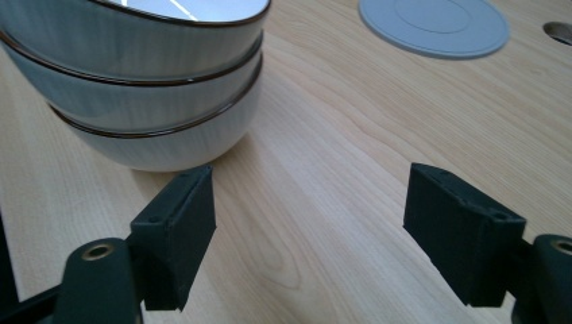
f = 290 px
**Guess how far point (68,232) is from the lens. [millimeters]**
About 170 mm.

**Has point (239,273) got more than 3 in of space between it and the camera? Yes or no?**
Yes.

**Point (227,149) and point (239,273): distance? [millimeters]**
Straight line: 69 mm.

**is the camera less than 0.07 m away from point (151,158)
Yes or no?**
No.

